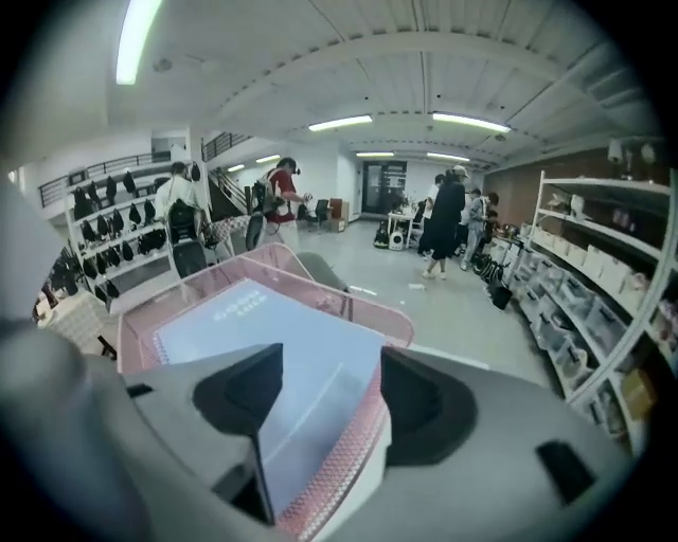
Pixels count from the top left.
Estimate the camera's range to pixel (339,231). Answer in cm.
It's roughly 483.7 centimetres from the lens.

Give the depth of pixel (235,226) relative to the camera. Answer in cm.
Around 289.6 centimetres.

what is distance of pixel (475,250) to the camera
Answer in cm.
Estimated at 264.9 centimetres.

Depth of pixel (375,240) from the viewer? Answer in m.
Looks like 3.618 metres.

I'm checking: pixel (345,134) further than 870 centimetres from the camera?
No

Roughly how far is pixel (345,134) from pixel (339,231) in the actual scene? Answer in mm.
I'd say 2855 millimetres.

